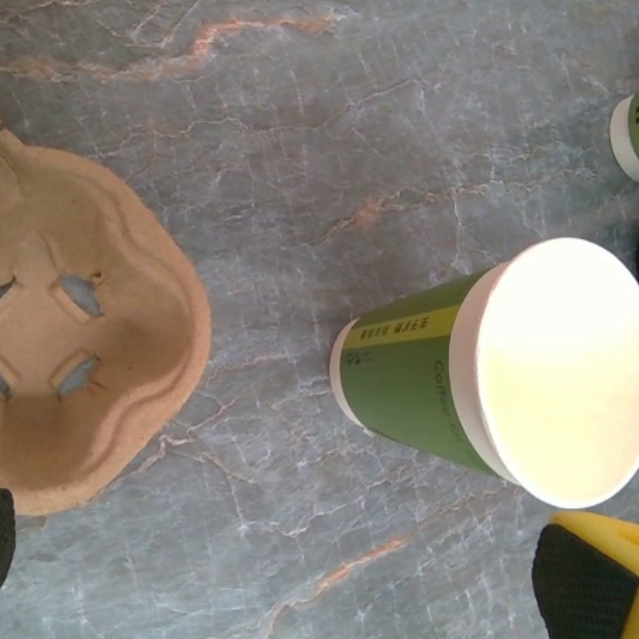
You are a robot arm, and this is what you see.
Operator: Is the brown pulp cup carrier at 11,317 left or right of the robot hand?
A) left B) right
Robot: A
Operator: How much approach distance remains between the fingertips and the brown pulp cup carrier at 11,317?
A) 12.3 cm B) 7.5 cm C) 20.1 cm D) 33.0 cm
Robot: A
